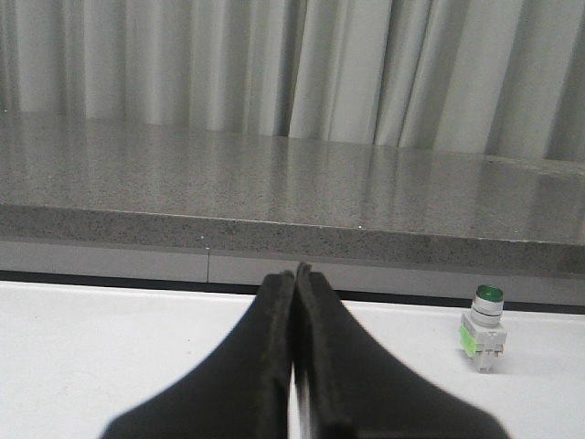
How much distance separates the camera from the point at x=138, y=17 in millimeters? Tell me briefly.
Depth: 1051 mm.

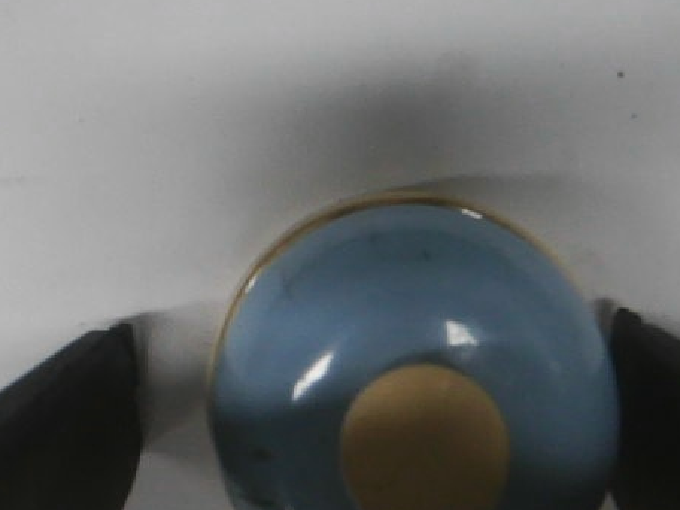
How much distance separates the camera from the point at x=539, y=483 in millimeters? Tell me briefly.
Depth: 95 mm.

